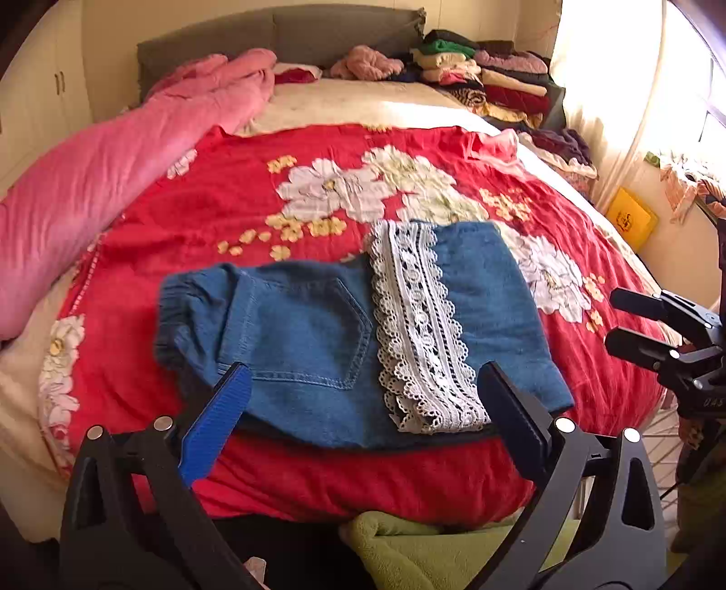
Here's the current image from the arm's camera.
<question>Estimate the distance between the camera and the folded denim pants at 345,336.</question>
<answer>Roughly 224 mm.</answer>
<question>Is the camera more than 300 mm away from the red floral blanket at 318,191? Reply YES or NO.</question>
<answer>YES.</answer>
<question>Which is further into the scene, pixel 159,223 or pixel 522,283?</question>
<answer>Pixel 159,223.</answer>
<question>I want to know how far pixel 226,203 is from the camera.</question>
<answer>Roughly 342 mm.</answer>
